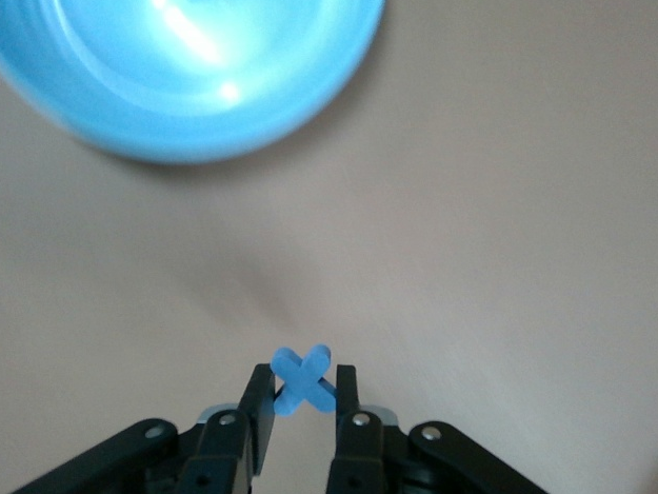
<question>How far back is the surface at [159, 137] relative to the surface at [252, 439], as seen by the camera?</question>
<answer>~0.072m</answer>
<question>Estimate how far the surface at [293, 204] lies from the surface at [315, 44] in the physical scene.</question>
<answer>~0.083m</answer>
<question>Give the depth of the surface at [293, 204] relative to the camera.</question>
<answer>~0.219m</answer>
